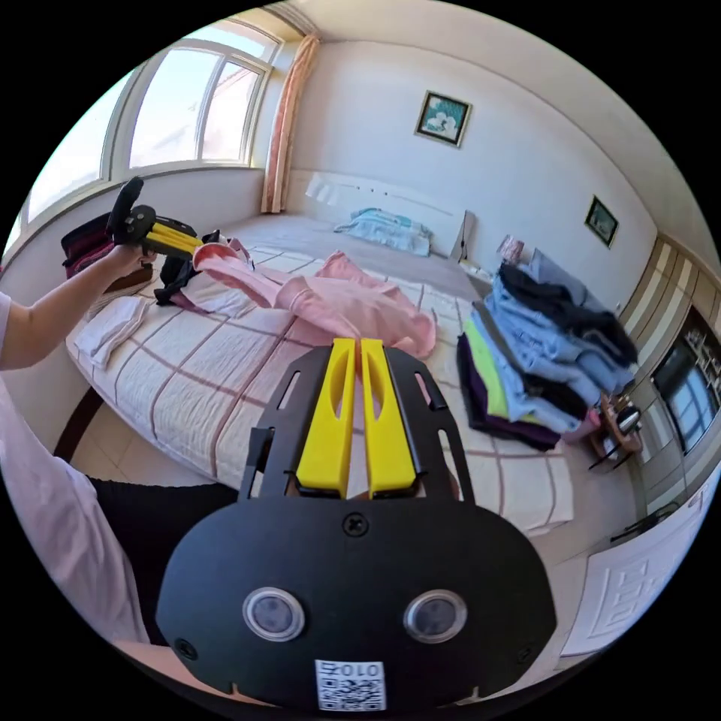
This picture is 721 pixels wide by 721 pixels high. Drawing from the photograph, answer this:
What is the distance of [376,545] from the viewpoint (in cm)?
4.0

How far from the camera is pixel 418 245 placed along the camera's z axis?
5.203 feet

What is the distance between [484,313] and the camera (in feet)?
1.68

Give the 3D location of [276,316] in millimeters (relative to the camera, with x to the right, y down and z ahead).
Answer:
(-243, -147, 567)

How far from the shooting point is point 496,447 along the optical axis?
0.40 meters

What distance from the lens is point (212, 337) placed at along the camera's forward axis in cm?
45.1

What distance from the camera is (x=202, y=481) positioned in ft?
1.09

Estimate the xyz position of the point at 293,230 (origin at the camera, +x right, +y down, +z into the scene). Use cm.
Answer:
(-52.8, -107.6, 139.9)

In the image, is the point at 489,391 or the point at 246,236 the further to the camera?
the point at 246,236

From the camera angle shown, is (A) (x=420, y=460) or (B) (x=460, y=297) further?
(B) (x=460, y=297)

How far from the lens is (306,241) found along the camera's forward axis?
121.8cm

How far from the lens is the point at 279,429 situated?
0.07 m

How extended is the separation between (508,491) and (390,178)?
8.068 ft

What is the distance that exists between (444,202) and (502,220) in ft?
1.99

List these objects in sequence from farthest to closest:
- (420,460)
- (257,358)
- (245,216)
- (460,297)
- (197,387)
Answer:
(245,216), (460,297), (257,358), (197,387), (420,460)

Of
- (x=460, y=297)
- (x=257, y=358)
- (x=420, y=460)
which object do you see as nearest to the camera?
(x=420, y=460)

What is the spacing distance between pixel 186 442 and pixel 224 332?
0.945 ft

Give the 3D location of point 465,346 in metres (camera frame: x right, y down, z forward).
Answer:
(0.332, -0.067, 0.620)

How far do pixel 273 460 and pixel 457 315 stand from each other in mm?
944

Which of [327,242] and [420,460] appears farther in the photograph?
[327,242]

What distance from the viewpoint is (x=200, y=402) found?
0.34m

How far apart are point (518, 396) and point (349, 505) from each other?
429mm

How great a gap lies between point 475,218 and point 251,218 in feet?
7.12
